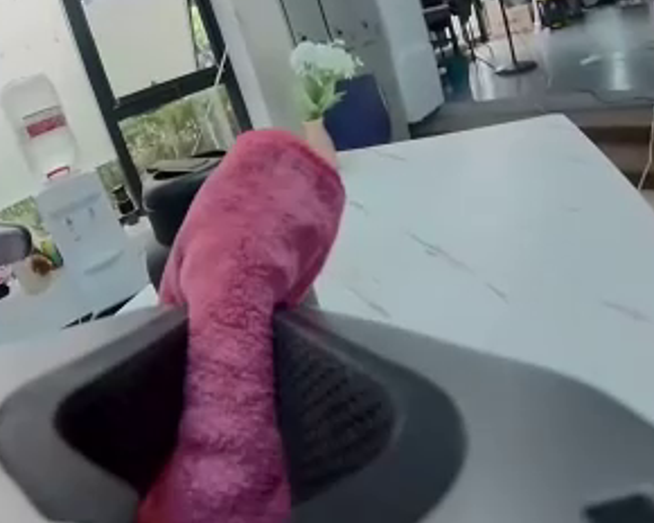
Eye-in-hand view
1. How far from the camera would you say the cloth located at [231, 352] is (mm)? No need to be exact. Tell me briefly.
Roughly 99 mm from the viewpoint.
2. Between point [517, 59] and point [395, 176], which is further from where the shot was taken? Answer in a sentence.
That would be point [517, 59].
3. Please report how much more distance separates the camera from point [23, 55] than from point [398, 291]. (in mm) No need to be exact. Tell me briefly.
Around 736 mm, I think.
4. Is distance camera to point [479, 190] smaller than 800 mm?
yes
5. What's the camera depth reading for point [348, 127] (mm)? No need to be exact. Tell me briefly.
Approximately 1728 mm.
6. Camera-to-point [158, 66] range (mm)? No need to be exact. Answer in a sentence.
It's about 1755 mm away.
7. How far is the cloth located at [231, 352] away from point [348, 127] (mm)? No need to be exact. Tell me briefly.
Roughly 1787 mm in a straight line.
